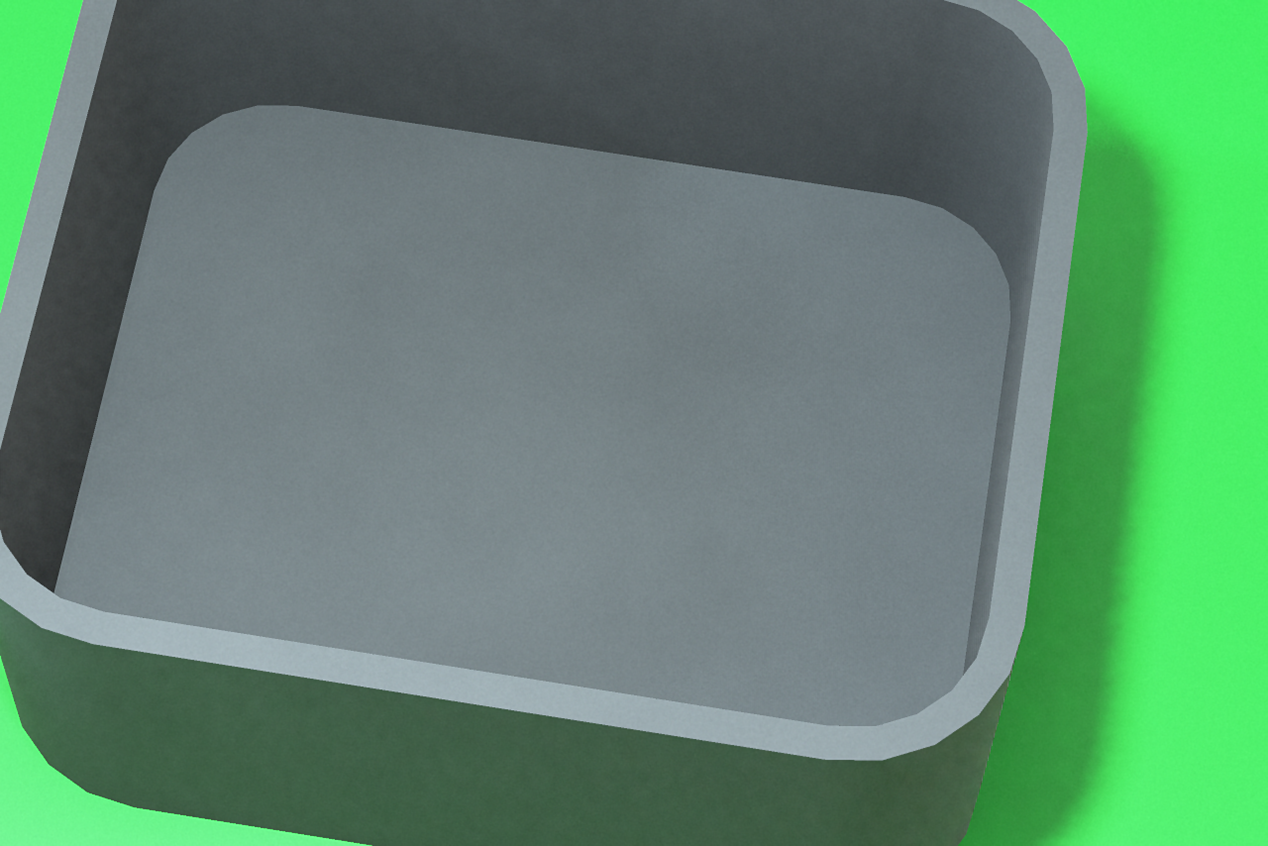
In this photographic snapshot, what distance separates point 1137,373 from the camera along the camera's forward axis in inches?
30.34

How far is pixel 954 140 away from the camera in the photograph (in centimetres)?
75.9

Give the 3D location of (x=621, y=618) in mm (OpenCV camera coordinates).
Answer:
(-2, 36, 742)

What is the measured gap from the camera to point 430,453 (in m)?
0.756

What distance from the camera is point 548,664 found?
73.7 centimetres

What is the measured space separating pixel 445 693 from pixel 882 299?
0.157m

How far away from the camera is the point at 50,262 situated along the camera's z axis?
692 millimetres

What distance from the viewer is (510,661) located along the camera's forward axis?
737 mm

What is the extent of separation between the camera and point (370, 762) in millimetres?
687

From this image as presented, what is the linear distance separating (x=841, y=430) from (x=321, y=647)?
0.141 meters

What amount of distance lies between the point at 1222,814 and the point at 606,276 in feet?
0.518

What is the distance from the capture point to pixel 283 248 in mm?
776

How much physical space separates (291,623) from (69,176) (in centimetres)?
9.7

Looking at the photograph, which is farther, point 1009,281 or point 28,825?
point 1009,281

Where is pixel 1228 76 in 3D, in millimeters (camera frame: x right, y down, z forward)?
(120, -70, 801)

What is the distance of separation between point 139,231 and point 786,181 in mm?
127

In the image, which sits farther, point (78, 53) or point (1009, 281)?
point (1009, 281)

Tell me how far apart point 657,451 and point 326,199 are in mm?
85

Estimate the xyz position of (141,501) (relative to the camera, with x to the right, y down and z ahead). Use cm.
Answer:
(-9.3, 1.5, 75.0)

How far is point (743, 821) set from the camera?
0.683 metres

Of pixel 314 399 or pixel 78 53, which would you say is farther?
pixel 314 399
